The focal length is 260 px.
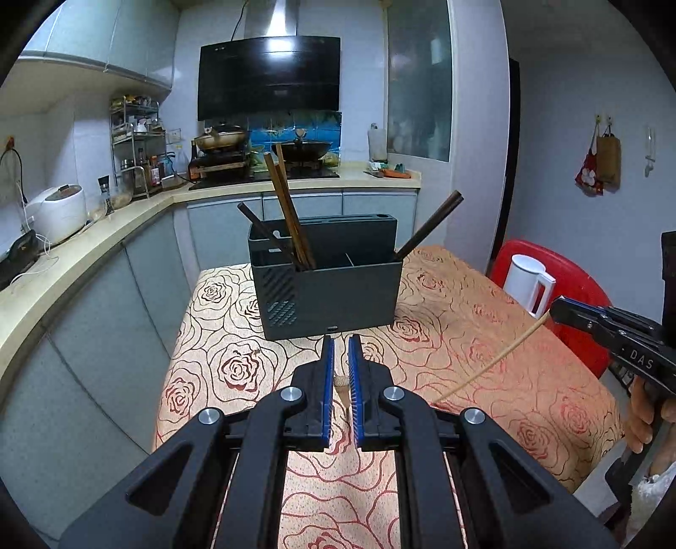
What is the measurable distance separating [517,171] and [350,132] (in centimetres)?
159.9

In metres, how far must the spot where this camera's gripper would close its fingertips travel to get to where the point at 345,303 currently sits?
0.247

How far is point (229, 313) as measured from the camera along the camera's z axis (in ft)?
1.428

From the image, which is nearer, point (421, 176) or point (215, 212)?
point (215, 212)

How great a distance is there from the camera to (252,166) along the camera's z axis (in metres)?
1.493

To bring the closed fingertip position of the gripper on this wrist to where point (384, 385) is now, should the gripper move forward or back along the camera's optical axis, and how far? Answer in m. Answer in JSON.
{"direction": "back", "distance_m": 0.044}

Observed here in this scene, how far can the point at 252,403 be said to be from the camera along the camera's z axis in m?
0.281

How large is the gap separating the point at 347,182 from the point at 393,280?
87.8cm

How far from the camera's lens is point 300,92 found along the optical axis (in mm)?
1220

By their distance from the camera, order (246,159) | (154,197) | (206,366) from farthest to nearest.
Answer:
(246,159)
(154,197)
(206,366)

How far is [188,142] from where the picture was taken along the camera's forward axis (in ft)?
4.263

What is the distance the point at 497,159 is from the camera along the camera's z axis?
90.1 cm

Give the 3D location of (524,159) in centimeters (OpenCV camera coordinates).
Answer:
(166.3, -107.1, 168.4)

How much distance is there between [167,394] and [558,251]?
242.7cm

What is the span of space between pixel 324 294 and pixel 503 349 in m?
0.306

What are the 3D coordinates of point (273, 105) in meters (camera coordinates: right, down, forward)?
(-0.370, -1.015, 1.235)

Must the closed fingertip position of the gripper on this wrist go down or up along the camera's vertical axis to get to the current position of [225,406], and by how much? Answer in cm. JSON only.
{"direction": "down", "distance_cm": 12.0}

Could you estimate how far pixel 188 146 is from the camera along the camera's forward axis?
1.307 m

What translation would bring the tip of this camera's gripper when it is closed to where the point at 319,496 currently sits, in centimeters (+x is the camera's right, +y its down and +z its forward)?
(-1.7, 17.2, 5.5)

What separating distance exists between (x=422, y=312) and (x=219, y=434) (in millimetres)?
429

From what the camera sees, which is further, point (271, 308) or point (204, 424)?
point (271, 308)

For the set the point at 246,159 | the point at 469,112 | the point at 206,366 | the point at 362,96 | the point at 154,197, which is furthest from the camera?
the point at 362,96

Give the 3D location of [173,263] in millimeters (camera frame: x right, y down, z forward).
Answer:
(-761, -80, 1041)

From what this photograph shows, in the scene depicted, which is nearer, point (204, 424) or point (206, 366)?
point (204, 424)

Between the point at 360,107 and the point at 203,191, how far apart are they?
112.8cm

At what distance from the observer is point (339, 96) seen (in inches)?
50.09

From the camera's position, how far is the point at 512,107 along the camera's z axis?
1507 millimetres
